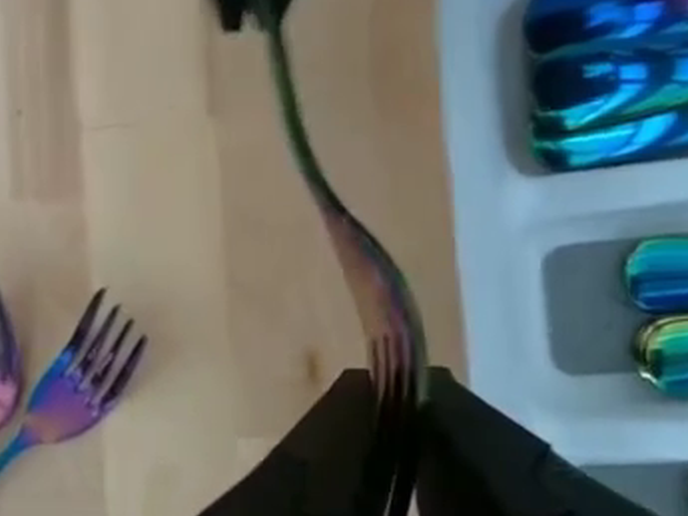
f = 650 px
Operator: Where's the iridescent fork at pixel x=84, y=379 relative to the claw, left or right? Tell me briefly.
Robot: Left, judging by the image.
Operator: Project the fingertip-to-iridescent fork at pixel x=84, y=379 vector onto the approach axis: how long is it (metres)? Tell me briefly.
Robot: 0.082 m ahead.
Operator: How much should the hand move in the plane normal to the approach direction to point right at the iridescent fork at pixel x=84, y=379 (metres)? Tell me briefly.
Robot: The gripper should go 0.088 m left and 0.044 m down.
